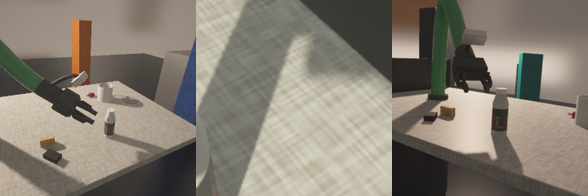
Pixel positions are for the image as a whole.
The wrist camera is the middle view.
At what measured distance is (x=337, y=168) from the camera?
276 mm

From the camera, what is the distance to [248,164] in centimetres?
27.6

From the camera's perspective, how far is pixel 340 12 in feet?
4.49

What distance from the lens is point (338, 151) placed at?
0.28 metres

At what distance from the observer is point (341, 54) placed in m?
0.33
